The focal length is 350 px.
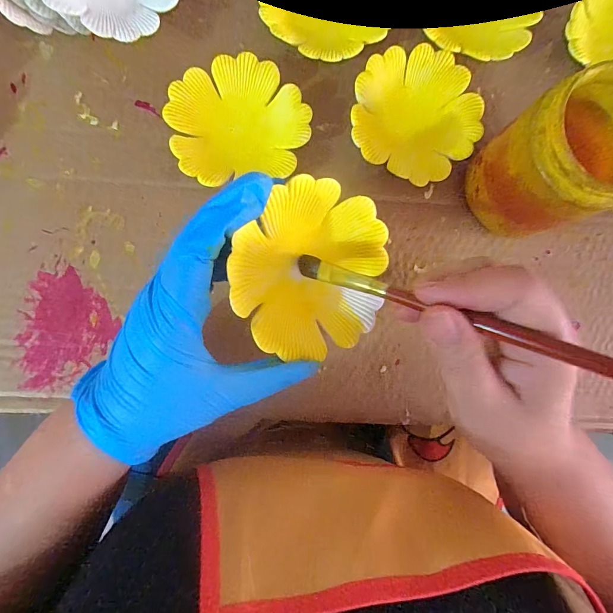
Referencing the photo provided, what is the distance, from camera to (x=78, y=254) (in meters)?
0.269

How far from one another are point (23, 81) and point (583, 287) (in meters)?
0.481

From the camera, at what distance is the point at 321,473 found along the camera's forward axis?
21.5 centimetres

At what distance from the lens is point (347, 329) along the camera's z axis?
21.9 centimetres

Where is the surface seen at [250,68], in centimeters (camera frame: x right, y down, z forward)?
(-4.2, -17.7, 26.2)

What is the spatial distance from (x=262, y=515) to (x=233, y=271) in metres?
0.124

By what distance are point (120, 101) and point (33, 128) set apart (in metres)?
0.069

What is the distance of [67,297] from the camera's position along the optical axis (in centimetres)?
26.6

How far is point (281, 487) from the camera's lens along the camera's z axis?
0.651ft

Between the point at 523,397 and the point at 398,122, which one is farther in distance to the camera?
the point at 398,122

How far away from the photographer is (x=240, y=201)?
15.7 centimetres

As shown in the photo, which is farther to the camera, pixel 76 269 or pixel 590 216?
pixel 590 216

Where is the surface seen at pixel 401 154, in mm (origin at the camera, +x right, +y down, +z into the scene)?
(73, -118, 271)

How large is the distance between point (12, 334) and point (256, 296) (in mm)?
205

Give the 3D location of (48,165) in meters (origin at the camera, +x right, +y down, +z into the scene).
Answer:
(-0.199, -0.109, 0.270)

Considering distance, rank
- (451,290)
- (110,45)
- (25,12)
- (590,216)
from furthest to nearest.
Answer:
(590,216)
(110,45)
(25,12)
(451,290)

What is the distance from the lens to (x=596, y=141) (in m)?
0.242

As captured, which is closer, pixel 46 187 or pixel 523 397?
pixel 523 397

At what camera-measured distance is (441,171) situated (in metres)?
0.269

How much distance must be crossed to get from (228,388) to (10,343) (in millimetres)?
194

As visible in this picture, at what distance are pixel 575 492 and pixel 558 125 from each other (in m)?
0.206

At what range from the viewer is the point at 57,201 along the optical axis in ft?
0.886

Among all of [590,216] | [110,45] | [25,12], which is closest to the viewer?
[25,12]
